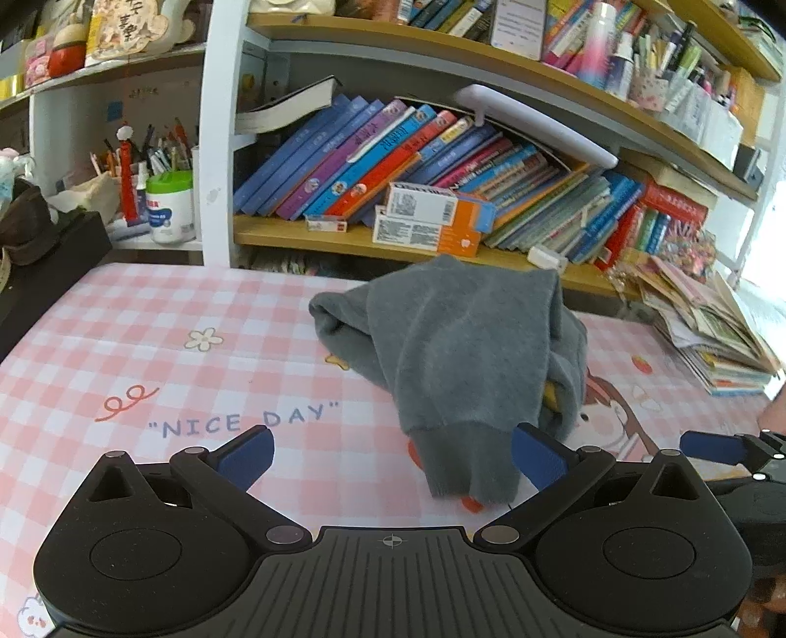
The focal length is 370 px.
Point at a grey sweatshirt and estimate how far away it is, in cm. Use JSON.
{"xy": [457, 354], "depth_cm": 23.8}
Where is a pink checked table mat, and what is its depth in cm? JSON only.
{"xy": [148, 344], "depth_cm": 29.9}
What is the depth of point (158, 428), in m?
0.23
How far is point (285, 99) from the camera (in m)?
0.36
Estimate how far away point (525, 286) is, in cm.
22.3
